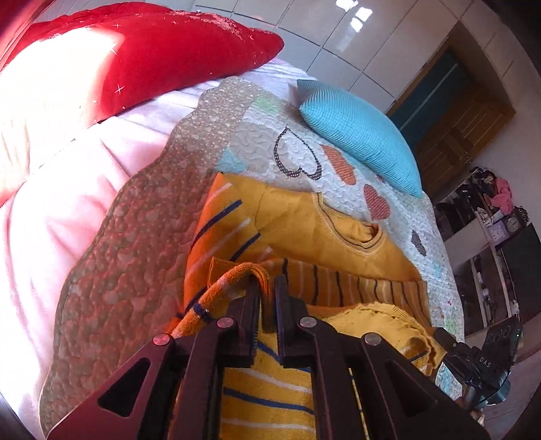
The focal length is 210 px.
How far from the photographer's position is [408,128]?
235.3 cm

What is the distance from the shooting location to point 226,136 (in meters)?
0.322

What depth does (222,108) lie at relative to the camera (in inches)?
13.92

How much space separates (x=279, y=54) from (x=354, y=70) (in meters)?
0.687

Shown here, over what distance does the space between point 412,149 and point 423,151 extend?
256 mm

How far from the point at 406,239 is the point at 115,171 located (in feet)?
1.870

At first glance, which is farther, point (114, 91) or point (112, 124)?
point (112, 124)

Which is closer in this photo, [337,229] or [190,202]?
[190,202]

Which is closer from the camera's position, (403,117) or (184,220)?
(184,220)

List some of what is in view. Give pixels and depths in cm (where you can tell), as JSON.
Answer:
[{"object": "heart-patterned quilt", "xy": [135, 237], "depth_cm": 18.0}, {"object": "red pillow", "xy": [152, 50]}, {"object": "blue cushion", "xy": [358, 135], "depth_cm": 41.6}, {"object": "dark cabinet", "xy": [522, 270]}, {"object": "yellow sweater", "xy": [304, 229], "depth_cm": 27.9}]

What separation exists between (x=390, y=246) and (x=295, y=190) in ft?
0.668

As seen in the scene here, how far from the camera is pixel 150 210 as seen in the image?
0.661ft

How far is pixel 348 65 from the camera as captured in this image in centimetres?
133.0

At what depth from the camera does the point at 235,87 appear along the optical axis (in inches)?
17.15

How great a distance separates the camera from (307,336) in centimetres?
7.2

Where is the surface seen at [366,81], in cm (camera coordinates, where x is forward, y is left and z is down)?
(140.3, -89.7, -133.1)

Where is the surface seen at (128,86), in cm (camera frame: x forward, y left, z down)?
(20.8, 21.3, -21.4)

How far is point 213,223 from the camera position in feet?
0.631
